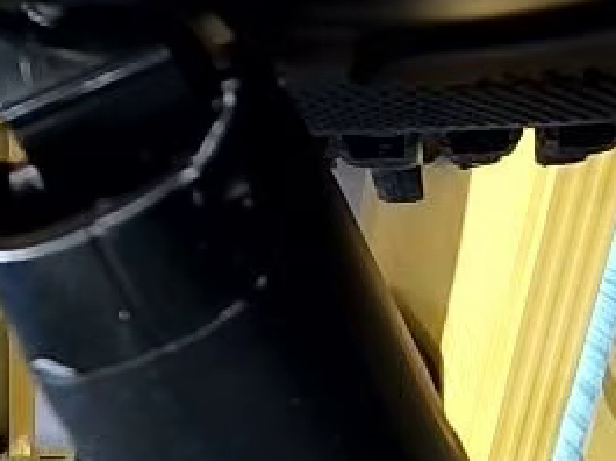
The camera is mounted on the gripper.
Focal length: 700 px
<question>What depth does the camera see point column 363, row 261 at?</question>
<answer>Roughly 7.4 cm from the viewpoint.</answer>
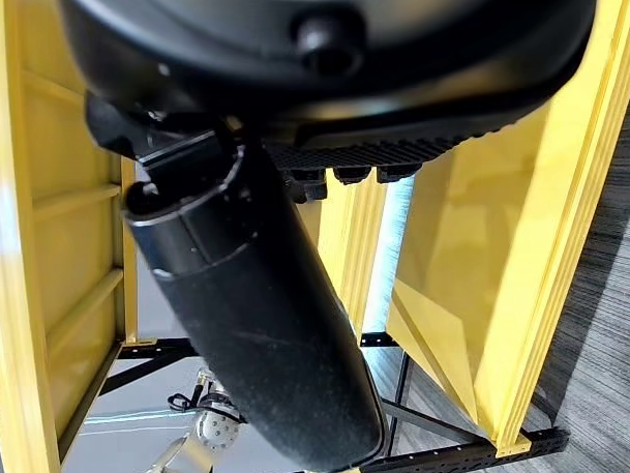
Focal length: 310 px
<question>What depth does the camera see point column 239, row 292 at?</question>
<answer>Roughly 6.4 cm from the viewpoint.</answer>
